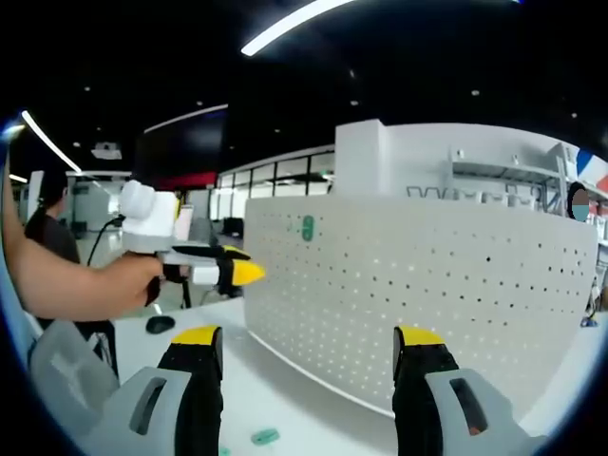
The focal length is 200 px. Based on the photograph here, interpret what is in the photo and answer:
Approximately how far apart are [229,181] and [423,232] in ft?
19.413

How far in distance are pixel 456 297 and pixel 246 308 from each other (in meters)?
0.487

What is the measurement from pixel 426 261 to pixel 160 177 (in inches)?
37.18

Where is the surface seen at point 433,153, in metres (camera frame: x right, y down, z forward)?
(1.684, -1.094, 2.147)

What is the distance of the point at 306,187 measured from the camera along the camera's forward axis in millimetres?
4235

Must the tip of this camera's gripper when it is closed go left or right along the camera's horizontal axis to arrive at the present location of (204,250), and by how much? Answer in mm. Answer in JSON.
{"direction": "left", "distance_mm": 152}

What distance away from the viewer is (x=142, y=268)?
0.158m

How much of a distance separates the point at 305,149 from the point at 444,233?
431.9cm

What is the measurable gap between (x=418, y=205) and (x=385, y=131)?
2937 millimetres

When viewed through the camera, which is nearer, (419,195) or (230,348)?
(230,348)

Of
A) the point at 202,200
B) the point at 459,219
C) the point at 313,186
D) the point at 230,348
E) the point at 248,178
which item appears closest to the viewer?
the point at 459,219

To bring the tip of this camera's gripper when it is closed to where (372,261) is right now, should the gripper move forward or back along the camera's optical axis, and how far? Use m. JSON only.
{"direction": "forward", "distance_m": 0.143}

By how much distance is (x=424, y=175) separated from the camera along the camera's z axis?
2276mm

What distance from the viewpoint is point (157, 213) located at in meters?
0.165

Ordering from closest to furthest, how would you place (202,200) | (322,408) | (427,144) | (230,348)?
(322,408)
(230,348)
(427,144)
(202,200)

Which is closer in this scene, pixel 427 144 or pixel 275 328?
pixel 275 328

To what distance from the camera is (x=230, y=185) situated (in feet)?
17.589

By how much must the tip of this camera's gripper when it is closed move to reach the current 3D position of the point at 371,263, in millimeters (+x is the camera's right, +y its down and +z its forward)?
(79, -15, 144)

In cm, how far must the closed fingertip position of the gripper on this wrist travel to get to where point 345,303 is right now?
18.8

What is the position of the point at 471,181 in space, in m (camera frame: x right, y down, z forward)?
(2.051, -0.667, 1.832)

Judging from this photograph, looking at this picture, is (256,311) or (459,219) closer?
(459,219)

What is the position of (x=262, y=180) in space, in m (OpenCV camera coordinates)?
(-1.159, -1.399, 4.977)

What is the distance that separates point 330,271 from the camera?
0.321 meters

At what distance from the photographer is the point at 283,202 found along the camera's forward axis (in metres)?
0.390

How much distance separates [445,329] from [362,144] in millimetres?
2861

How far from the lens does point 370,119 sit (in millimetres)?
2474

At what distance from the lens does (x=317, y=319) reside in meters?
0.340
